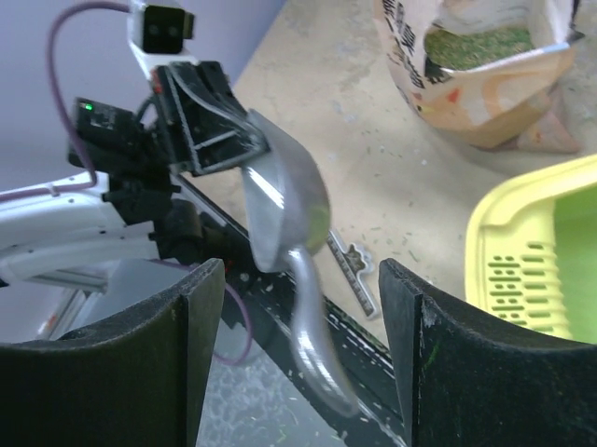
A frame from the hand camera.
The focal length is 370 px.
distance from fingertips to the silver scoop: 84 millimetres
the small notched ruler left/right of gripper: Right
distance from fingertips to the litter box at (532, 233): 272 millimetres
range to the bag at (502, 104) from gripper tips: 306 millimetres
remaining end effector advance to the small notched ruler: 200 millimetres
